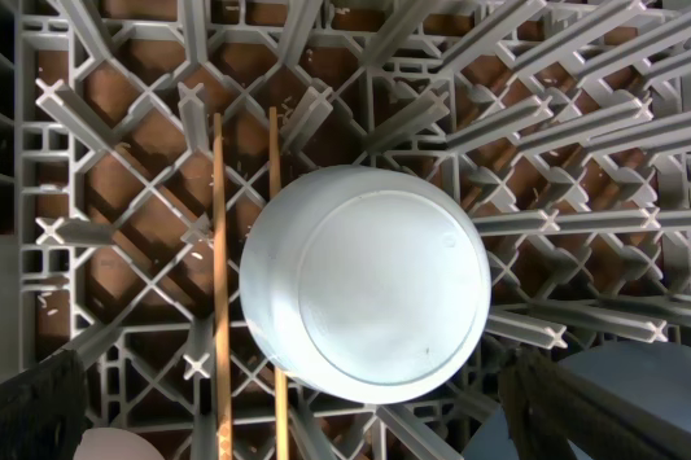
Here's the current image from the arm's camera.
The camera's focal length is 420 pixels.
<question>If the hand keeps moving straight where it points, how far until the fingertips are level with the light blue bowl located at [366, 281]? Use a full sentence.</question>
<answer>Along where the gripper points, the separation between its tips and the light blue bowl located at [366, 281] is 0.077 m.</answer>
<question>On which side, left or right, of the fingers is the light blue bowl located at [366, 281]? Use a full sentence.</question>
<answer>To reach the light blue bowl located at [366, 281], the hand has to go right.</answer>
